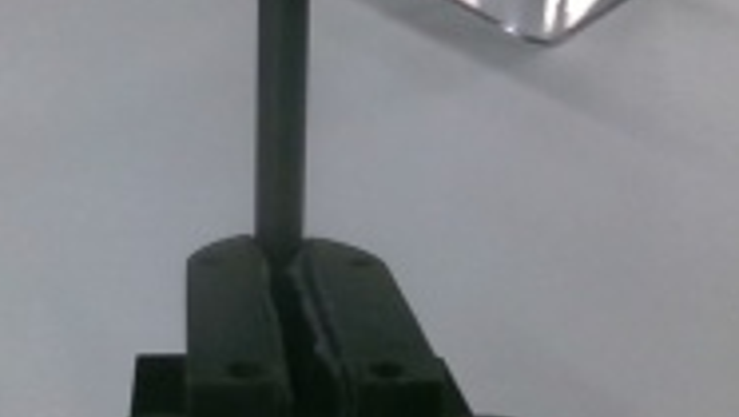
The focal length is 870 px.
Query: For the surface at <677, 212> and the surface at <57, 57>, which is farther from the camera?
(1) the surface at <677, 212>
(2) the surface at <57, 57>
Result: 2
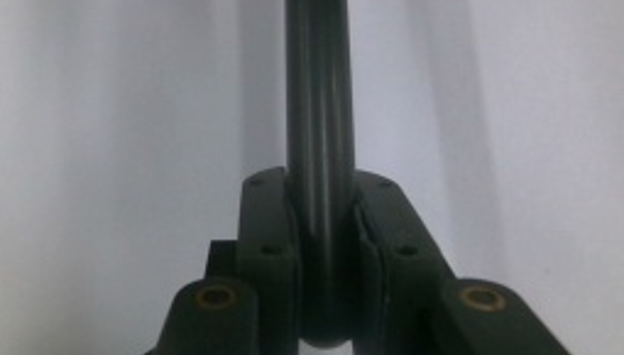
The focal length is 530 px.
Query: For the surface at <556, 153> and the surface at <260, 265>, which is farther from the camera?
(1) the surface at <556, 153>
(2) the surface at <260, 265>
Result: 1
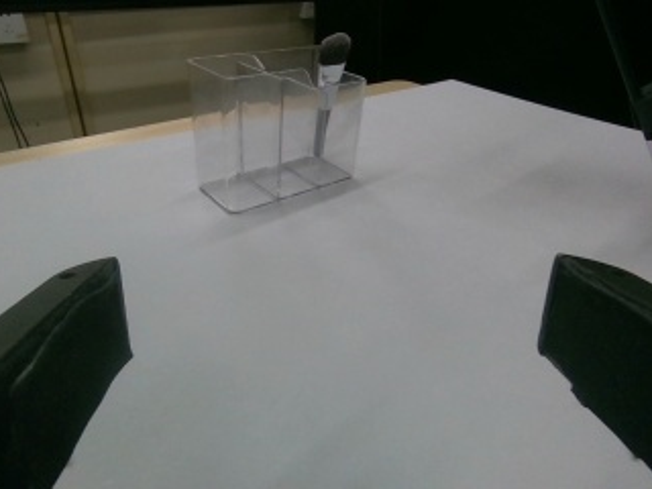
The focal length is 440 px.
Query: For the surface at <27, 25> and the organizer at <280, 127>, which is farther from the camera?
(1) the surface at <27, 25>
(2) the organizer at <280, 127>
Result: 1
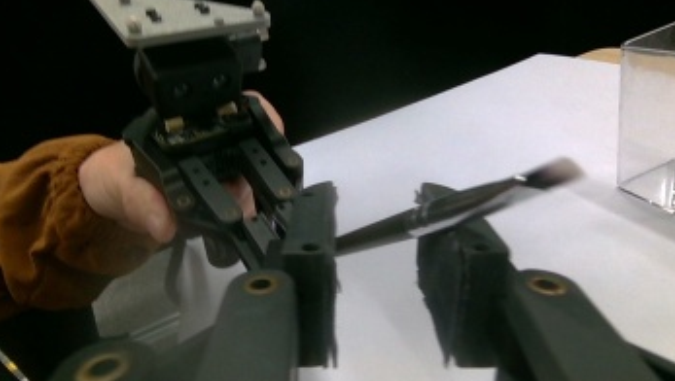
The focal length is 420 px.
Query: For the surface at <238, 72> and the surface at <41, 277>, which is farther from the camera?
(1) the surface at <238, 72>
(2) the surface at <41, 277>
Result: 2
